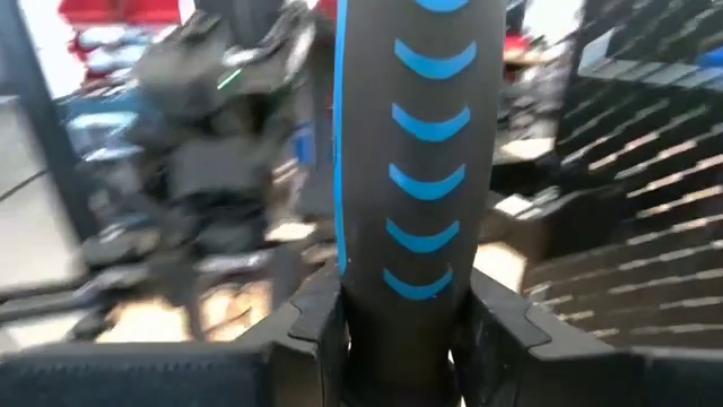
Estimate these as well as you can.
Comparing how far point [20, 322] and the black blue-chevroned tool handle at [418, 147] are from the camera, the nearer is the black blue-chevroned tool handle at [418, 147].
Measured from the camera, point [428, 317] is 77 millimeters away.
Of point [19, 327] and point [17, 200], the one in front from the camera's view is point [19, 327].
Relative to point [354, 123], point [6, 334] is further back by 469 millimeters.
The estimated depth of point [58, 300] from the camera is 569 millimeters.
The actual distance between point [428, 317] and the black blue-chevroned tool handle at [418, 147] is close to 36 millimeters.
